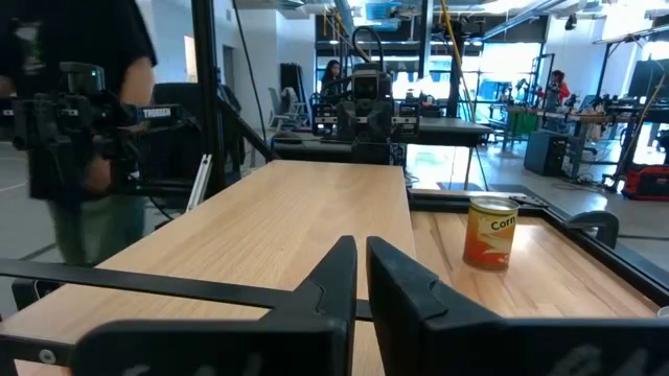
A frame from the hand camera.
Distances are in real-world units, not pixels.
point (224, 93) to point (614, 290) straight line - 77 cm
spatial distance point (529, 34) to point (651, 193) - 254 cm
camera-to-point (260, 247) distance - 23 cm
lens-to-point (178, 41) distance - 405 cm
